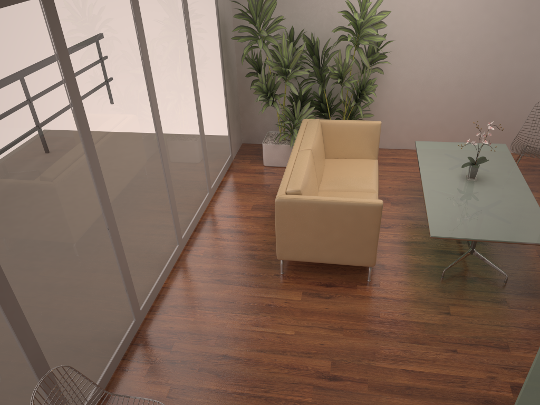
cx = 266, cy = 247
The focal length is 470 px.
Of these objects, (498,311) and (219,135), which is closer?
(498,311)

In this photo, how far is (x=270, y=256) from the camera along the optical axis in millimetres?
4476

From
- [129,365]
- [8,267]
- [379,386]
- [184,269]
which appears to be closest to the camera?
[8,267]

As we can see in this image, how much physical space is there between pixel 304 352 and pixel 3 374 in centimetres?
199

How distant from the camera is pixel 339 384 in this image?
324 centimetres

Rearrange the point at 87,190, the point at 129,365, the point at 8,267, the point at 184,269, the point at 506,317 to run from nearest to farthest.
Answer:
the point at 8,267, the point at 87,190, the point at 129,365, the point at 506,317, the point at 184,269

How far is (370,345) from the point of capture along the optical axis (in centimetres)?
352

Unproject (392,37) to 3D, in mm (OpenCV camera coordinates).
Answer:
(1495, -2496, 5518)

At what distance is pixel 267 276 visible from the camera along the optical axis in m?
4.24

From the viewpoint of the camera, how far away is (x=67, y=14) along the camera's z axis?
258cm

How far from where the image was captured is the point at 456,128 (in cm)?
600

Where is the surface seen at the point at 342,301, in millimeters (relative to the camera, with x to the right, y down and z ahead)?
(640, 453, 3927)

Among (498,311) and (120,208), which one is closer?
(120,208)

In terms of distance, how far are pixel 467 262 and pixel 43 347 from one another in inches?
139

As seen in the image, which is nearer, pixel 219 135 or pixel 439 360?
pixel 439 360

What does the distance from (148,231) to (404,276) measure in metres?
2.25

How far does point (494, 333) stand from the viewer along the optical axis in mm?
3561

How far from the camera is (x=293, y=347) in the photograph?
3.53 m

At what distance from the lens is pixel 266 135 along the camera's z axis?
6122 mm

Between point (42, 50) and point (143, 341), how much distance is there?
7.10 feet

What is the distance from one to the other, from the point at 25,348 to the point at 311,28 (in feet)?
15.9

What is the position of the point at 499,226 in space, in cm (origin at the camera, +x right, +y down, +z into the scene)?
(186, -17, 373)

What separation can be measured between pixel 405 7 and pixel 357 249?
3.19m
